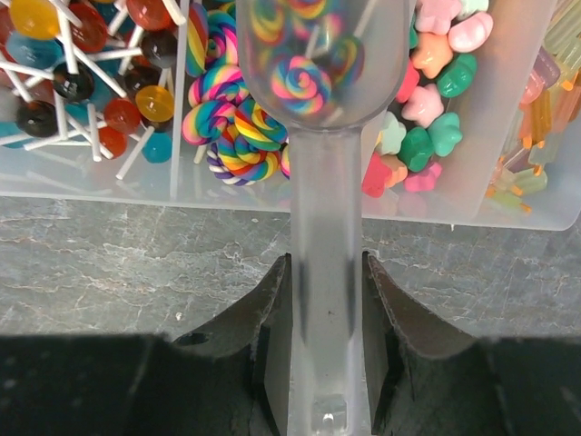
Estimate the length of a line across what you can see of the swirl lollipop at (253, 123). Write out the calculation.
Real span ~ 2.3 cm
Edges: (238, 110), (280, 146)
Span in the image = sqrt((280 - 238)**2 + (146 - 110)**2) = 55 px
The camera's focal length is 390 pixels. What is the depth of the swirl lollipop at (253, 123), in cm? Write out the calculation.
Distance = focal length * real span / span in the image = 390 * 2.3 / 55 = 16.3 cm
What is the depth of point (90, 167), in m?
0.157
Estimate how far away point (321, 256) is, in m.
0.125
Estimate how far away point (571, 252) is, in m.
0.332
